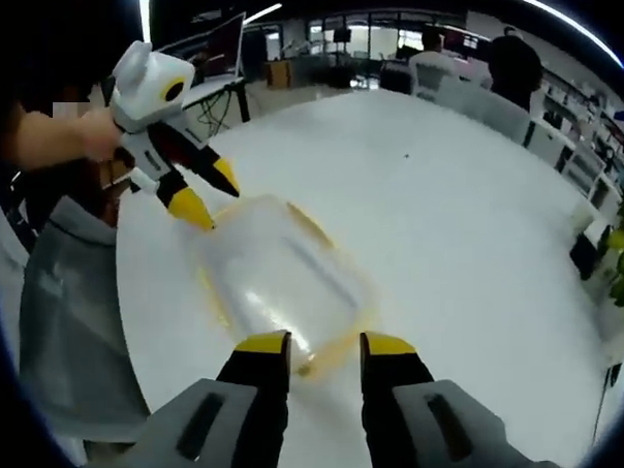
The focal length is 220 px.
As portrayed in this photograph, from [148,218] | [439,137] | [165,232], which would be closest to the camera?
[165,232]

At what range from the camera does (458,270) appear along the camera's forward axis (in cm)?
22.6

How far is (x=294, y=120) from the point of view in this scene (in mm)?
586

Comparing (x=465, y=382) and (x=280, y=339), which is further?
(x=465, y=382)

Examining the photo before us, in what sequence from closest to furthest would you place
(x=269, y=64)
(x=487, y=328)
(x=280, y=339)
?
(x=280, y=339), (x=487, y=328), (x=269, y=64)

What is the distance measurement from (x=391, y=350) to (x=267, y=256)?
0.206m

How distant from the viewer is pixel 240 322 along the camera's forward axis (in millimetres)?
213

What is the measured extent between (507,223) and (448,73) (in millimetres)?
2028

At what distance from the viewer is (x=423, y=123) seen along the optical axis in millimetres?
543

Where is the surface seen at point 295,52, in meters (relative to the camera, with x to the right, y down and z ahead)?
(-0.421, -4.126, 3.689)

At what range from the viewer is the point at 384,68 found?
131.82 inches

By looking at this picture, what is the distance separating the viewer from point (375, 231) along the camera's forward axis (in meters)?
0.278

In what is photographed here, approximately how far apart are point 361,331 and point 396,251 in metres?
0.109

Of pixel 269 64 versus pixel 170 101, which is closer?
pixel 170 101

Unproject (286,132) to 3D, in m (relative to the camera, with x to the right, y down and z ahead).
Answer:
(-0.067, -0.262, 0.523)

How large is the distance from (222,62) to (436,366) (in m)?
0.926

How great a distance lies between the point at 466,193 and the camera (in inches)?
12.47

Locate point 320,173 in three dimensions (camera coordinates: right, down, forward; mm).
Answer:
(15, -108, 378)

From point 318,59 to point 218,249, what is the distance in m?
5.338

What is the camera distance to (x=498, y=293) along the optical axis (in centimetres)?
19.3

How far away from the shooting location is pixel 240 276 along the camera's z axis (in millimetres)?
252

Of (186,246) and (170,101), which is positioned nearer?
(170,101)

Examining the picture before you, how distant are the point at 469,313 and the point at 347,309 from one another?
0.467 feet
